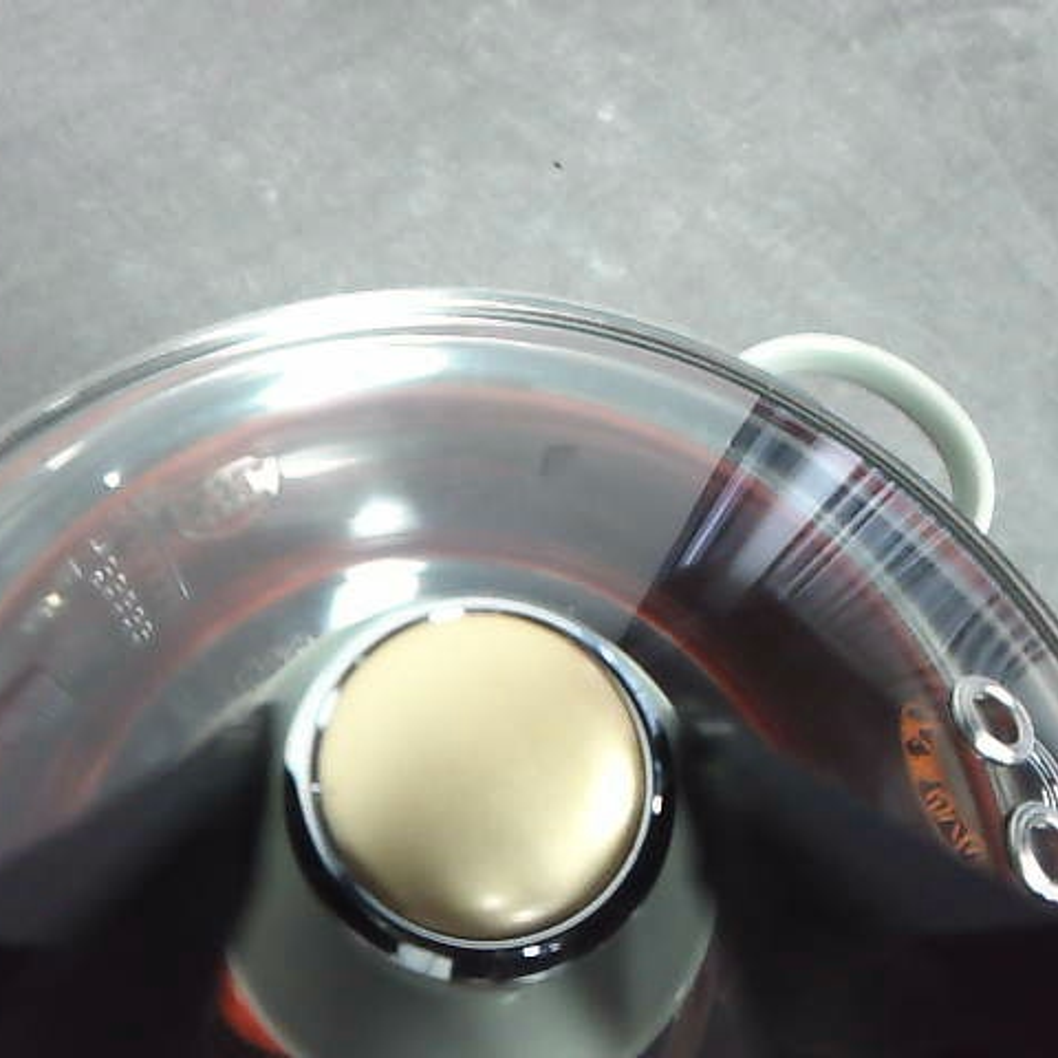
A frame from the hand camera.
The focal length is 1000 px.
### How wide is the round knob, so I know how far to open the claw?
40 mm.

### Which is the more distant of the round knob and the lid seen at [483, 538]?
The lid.

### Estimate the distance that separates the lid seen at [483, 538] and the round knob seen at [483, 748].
105 mm.

